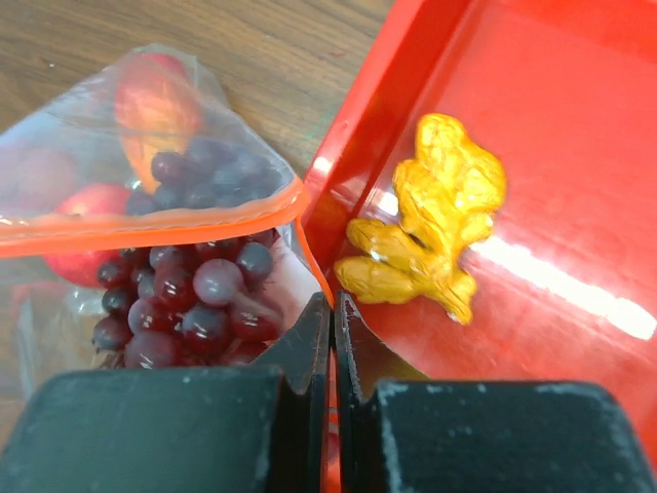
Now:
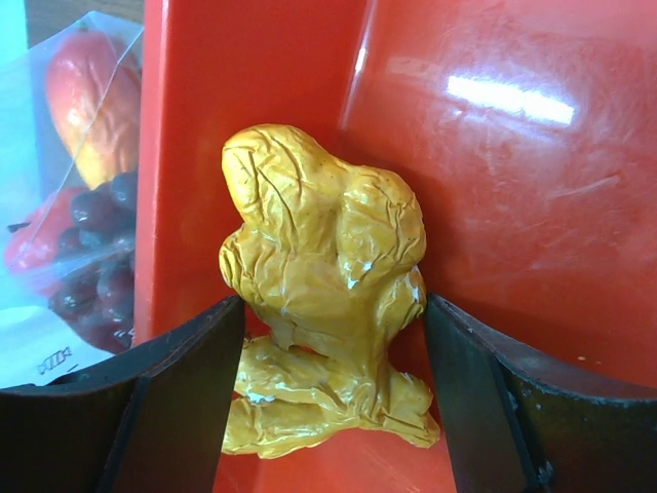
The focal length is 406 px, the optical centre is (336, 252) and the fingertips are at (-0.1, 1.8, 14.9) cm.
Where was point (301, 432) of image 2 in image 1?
[395, 284]
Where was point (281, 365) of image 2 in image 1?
[400, 241]
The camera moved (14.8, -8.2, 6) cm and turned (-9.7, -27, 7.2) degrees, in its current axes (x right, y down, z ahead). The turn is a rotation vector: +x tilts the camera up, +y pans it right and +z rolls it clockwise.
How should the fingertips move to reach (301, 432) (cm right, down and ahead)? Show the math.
Same point in image 1: (395, 284)
Lens distortion: small
Without the rotation = (395, 284) rotated by (9.7, 27, -7.2) degrees = (623, 190)
Shift in x = 623 - 301 = 322 px
Pixels from centre = 623 - 336 = 287 px
Depth = (focal length × move right - pixels from centre × move ahead) / shift = (406 × 14.8 - 287 × 6) / 322 = (6008.8 - 1722) / 322 = 4286.8 / 322 = 13.3 cm
Right of the camera = (x - centre x) × depth / focal length = (301 - 336) × 13.3 / 406 = -1.1 cm
Down from the camera = (y - centre y) × depth / focal length = (432 - 252) × 13.3 / 406 = 5.9 cm
From the fingertips = (right, down, depth) - fingertips = (-1.1, 5.9, 13.3) - (-0.1, 1.8, 14.9) = (-1.0, 4.1, -1.6) cm
Would closing now pinch that exact spot? maybe
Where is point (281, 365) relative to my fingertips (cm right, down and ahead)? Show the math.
Same point in image 1: (400, 241)
Lens distortion: small
Without the rotation = (400, 241) rotated by (9.7, 27, -7.2) degrees = (627, 135)
Shift in x = 627 - 281 = 346 px
Pixels from centre = 627 - 336 = 291 px
Depth = (focal length × move right - pixels from centre × move ahead) / shift = (406 × 14.8 - 291 × 6) / 346 = (6008.8 - 1746) / 346 = 4262.8 / 346 = 12.3 cm
Right of the camera = (x - centre x) × depth / focal length = (281 - 336) × 12.3 / 406 = -1.7 cm
Down from the camera = (y - centre y) × depth / focal length = (365 - 252) × 12.3 / 406 = 3.4 cm
From the fingertips = (right, down, depth) - fingertips = (-1.7, 3.4, 12.3) - (-0.1, 1.8, 14.9) = (-1.6, 1.6, -2.6) cm
Would closing now pinch that exact spot? maybe
